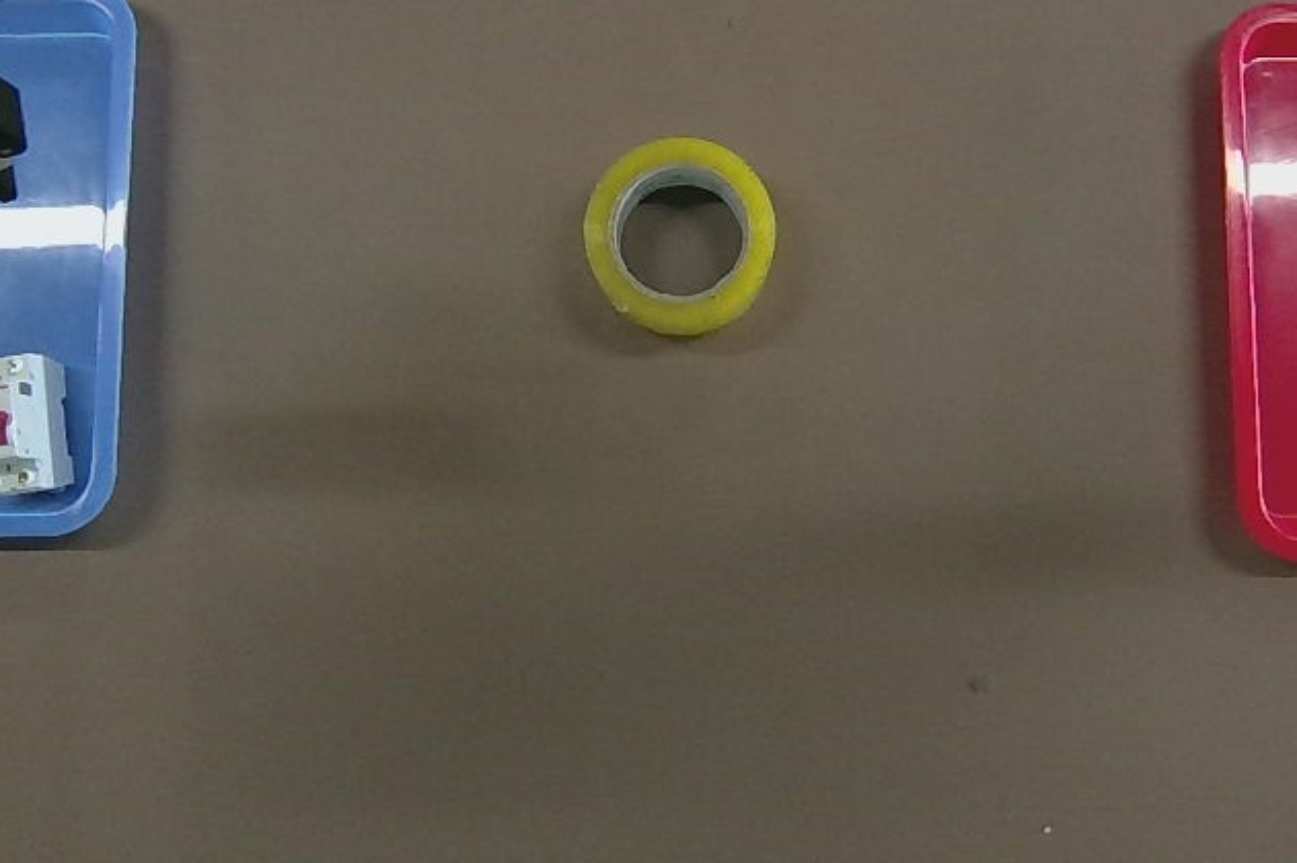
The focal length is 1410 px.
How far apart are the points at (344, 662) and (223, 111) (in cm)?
34.6
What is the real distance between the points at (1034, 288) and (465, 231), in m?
0.350
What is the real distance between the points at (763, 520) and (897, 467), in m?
0.087
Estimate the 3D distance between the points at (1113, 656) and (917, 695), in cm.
11.9
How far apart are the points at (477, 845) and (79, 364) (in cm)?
37.1
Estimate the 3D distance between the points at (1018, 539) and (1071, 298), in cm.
14.9
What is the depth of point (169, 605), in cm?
83.9
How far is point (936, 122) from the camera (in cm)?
87.4
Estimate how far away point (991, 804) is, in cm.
82.4
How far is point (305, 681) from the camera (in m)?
0.841
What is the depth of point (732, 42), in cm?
87.9
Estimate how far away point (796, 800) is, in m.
0.828
